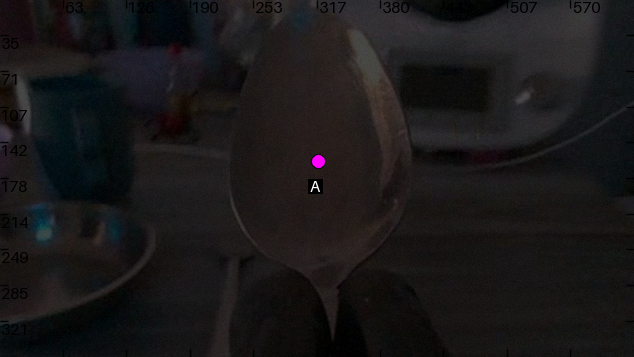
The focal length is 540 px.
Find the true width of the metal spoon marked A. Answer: 45mm.
